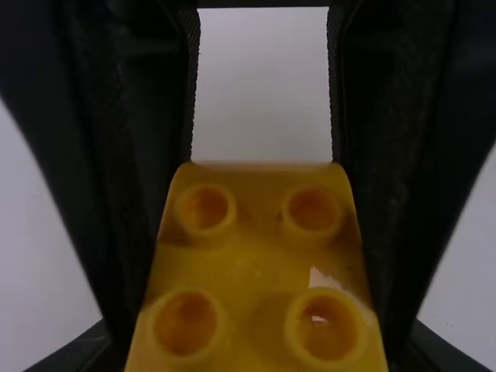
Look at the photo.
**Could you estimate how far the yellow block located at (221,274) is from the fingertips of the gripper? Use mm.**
Roughly 42 mm

